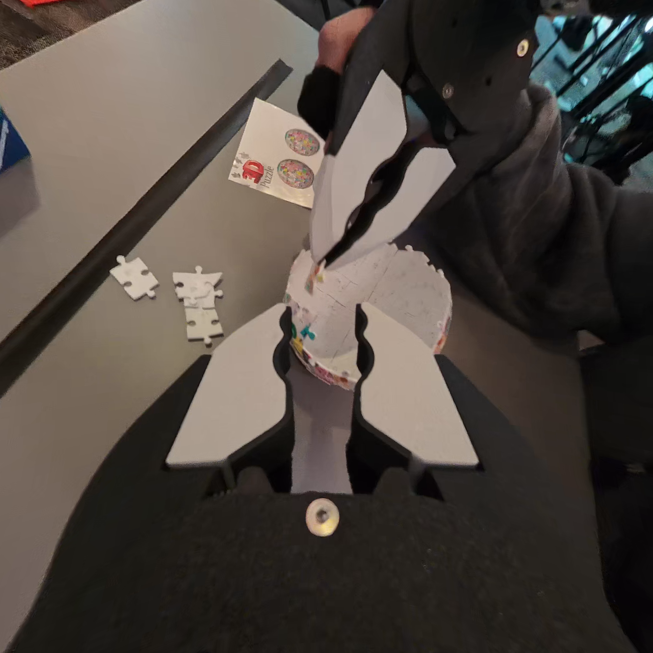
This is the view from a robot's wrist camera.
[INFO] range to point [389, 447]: 6.5 centimeters
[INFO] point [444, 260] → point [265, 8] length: 48.1 centimeters
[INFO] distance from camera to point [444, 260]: 38.1 centimeters
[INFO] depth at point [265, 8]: 42.6 centimeters
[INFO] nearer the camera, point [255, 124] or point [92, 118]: point [92, 118]
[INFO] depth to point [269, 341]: 9.9 centimeters
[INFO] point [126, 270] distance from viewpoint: 22.8 centimeters
